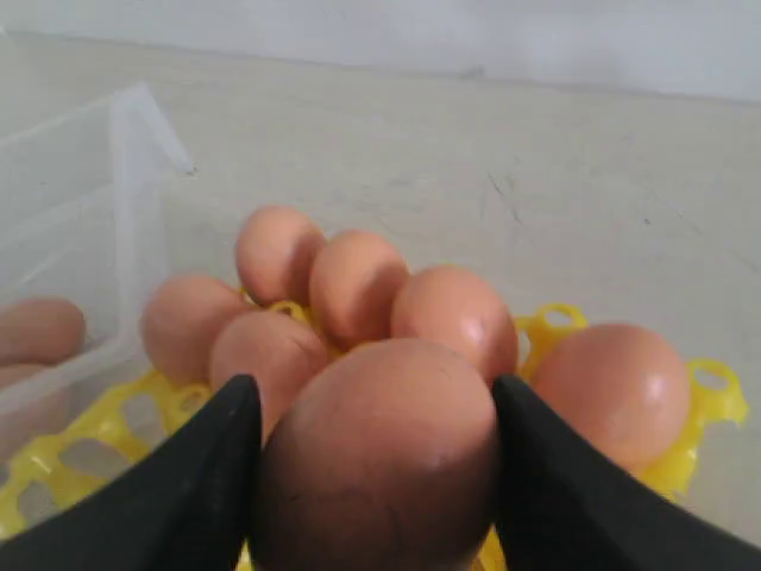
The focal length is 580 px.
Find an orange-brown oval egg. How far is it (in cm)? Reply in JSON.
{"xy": [192, 308], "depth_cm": 23.1}
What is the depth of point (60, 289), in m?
0.380
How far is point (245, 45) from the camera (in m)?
0.563
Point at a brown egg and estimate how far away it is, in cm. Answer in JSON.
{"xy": [378, 476], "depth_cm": 8.6}
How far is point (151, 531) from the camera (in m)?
0.067
